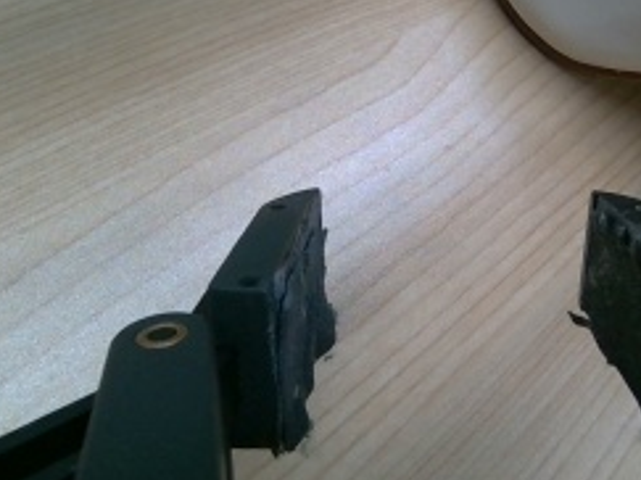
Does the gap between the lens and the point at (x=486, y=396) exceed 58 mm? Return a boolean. true
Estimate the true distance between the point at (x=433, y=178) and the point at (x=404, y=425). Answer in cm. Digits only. 6.4
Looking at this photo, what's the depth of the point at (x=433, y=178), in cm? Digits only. 15.1
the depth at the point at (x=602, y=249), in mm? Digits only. 94
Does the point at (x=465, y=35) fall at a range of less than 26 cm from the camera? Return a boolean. true
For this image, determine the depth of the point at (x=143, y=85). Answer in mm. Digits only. 145
